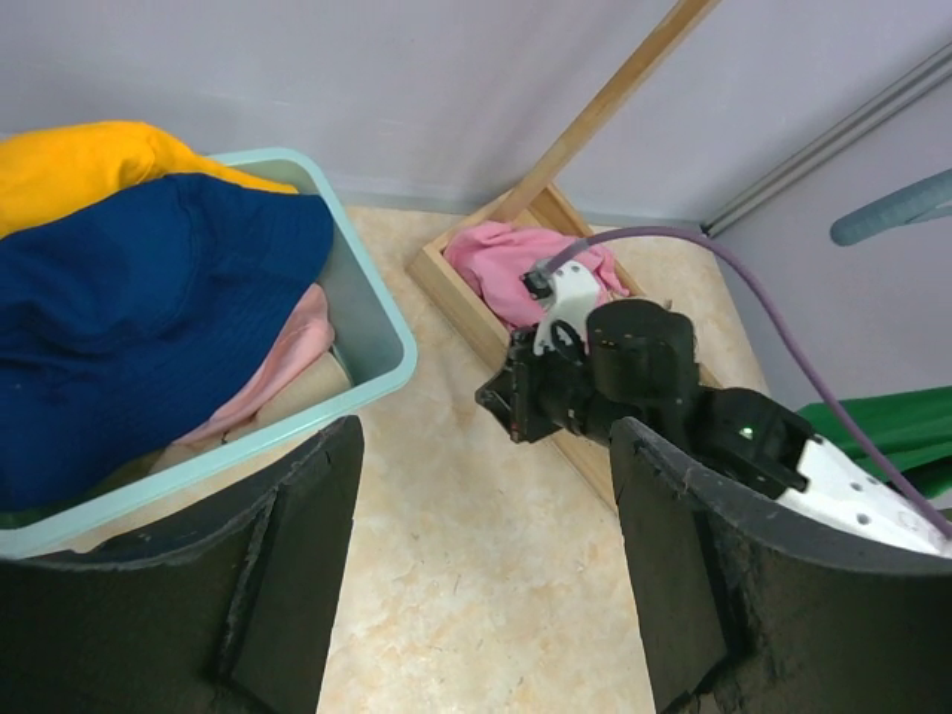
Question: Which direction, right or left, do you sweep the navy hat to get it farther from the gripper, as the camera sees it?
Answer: Left

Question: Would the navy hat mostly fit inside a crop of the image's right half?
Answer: No

